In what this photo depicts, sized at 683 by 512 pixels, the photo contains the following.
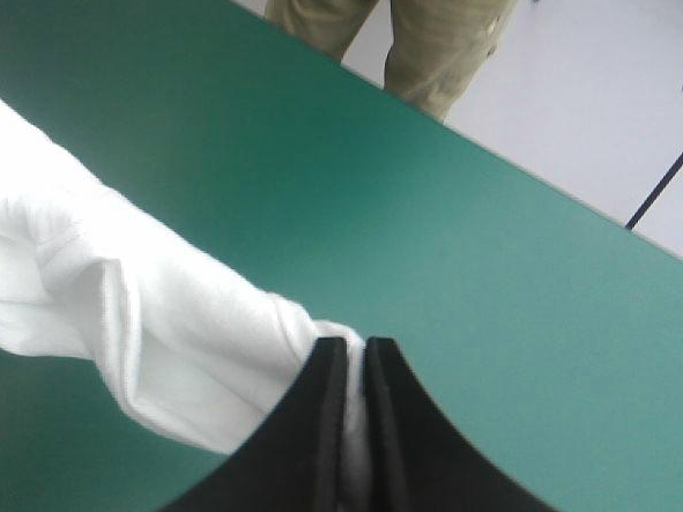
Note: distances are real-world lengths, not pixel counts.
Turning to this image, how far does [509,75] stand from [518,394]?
130.9 cm

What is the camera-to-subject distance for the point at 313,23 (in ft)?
3.237

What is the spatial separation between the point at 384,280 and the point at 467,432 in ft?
0.492

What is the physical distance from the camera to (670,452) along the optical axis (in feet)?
1.666

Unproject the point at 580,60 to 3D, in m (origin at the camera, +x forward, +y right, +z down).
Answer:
(1.668, 0.707, -0.578)

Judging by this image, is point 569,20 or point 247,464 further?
point 569,20

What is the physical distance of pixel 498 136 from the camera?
59.43 inches

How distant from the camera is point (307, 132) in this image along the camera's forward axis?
23.45 inches

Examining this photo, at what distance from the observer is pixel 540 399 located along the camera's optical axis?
1.677 ft

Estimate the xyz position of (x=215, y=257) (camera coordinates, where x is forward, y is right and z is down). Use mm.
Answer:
(523, -115, 1)

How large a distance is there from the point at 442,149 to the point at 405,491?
1.875ft

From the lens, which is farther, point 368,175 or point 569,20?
point 569,20

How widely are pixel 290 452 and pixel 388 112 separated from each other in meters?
0.578

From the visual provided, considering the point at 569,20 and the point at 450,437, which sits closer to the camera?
the point at 450,437

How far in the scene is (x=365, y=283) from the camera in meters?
0.533

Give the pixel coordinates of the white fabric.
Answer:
(132, 325)

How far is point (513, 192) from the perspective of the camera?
0.602 metres

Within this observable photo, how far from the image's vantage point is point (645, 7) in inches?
71.02
